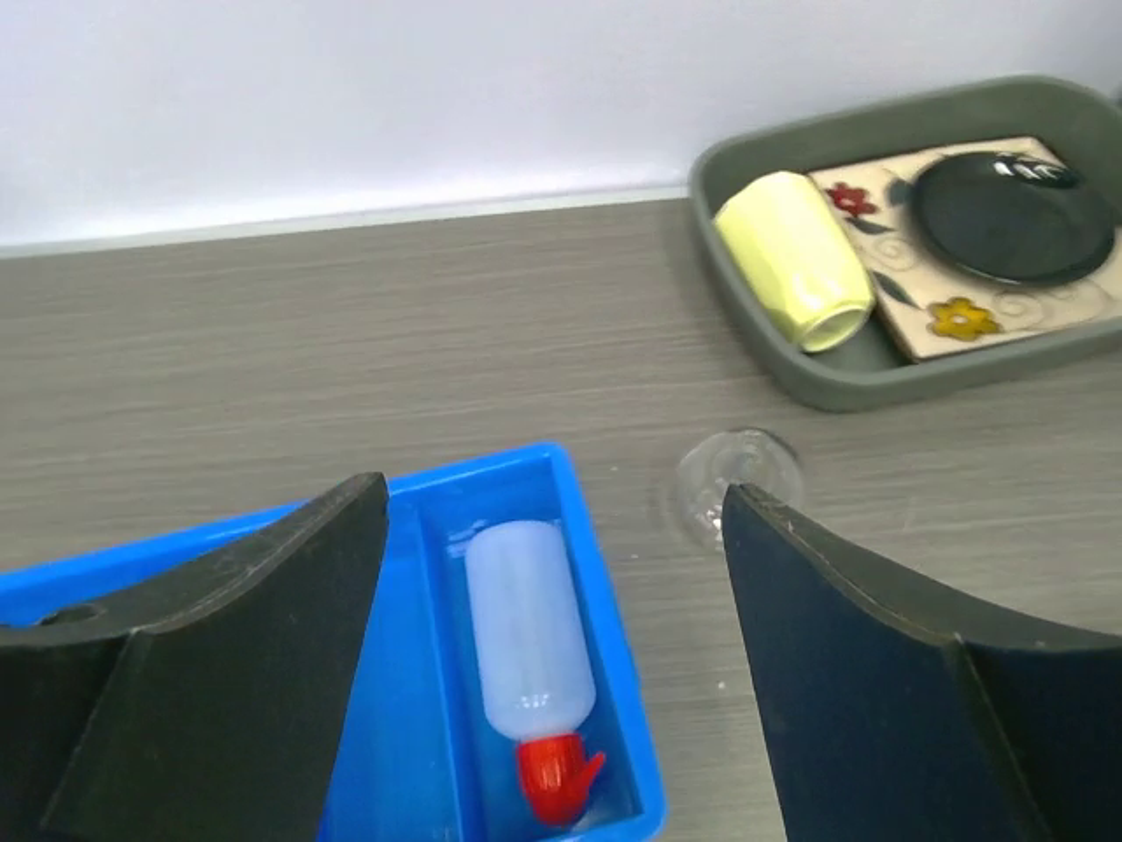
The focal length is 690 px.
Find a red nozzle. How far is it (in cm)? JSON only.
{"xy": [554, 772], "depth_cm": 32.8}
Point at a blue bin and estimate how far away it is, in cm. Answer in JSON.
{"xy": [423, 767], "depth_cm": 37.5}
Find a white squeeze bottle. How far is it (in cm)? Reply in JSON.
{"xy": [535, 674], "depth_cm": 34.4}
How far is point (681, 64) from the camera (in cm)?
54.6
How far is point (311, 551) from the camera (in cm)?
10.9
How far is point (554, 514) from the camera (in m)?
0.423
